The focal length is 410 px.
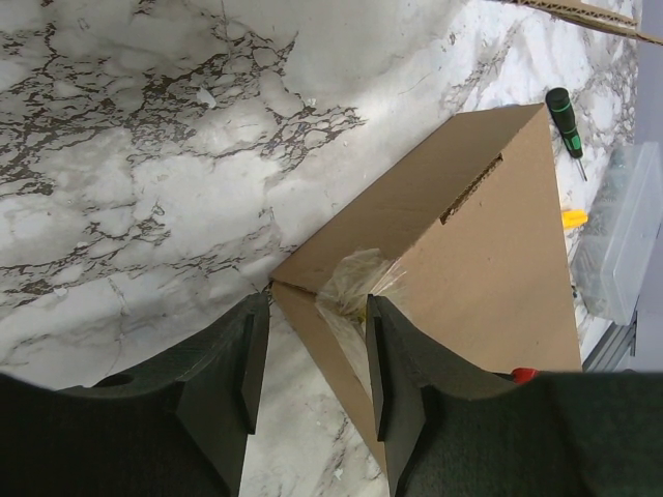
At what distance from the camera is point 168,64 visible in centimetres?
15.4

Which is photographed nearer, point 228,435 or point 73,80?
point 228,435

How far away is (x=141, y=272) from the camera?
0.157 m

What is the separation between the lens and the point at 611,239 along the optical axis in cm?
45.9

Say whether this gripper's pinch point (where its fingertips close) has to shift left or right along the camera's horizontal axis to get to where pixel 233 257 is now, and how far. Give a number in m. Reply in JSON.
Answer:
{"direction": "left", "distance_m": 0.039}

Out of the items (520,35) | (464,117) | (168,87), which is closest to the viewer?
(168,87)

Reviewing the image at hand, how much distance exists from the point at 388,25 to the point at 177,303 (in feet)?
0.617

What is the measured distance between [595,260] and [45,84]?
51.6 centimetres

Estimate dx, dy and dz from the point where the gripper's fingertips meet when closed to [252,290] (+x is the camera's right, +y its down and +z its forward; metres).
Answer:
(-0.032, -0.001, 0.042)

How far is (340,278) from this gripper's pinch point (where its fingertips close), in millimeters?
20

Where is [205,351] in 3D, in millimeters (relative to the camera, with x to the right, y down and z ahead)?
(-29, 22, 90)

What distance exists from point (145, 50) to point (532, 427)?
0.552 ft

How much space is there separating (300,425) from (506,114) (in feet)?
0.709

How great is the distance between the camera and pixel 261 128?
0.603 ft

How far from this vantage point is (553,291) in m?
0.279

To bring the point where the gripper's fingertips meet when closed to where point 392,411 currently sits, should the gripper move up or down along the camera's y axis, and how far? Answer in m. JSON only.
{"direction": "down", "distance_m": 0.021}

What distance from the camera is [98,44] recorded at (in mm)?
138

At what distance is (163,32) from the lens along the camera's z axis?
0.496 ft

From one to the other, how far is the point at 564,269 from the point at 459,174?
14.0 centimetres

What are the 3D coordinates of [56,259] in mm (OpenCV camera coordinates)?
(-96, 2, 138)

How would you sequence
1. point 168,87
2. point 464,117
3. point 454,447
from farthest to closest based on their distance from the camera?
point 464,117
point 168,87
point 454,447

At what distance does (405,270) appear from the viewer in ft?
0.546

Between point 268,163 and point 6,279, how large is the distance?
4.26 inches

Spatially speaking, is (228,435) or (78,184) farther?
(78,184)

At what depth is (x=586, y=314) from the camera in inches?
21.37

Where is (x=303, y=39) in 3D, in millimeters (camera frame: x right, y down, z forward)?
(-15, -102, 192)

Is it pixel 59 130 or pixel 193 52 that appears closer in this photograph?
pixel 59 130
